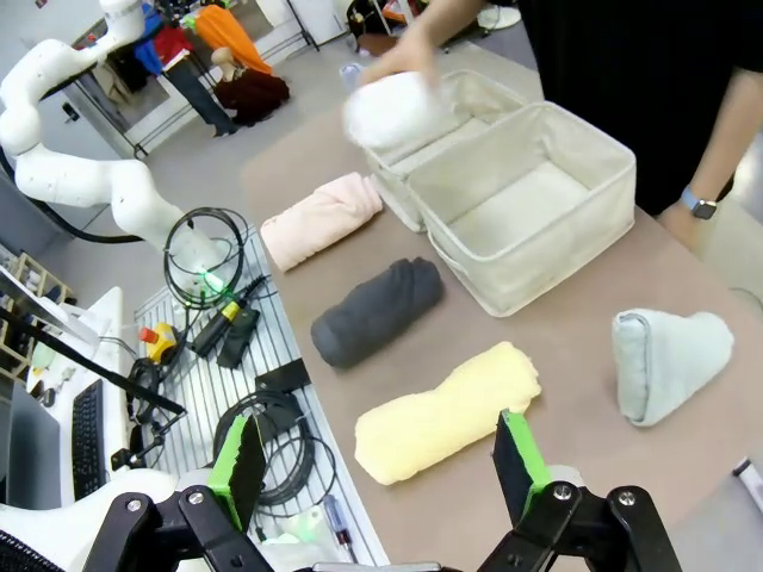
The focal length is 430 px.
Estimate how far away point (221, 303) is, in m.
1.032
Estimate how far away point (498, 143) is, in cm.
65.8
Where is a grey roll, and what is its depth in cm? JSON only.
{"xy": [376, 312], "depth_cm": 61.1}
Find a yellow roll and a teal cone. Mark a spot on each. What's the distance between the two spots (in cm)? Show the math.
Yellow roll: pixel (447, 411), depth ≈ 48.9 cm
Teal cone: pixel (668, 359), depth ≈ 37.0 cm
Gap in the image plane ≈ 22.5 cm
Depth gap = 48.9 − 37.0 = 11.9 cm
Straight-line distance = √(gap in the image plane² + depth gap²) = √(22.5² + 11.9²) = 25.5 cm
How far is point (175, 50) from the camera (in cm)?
281.7
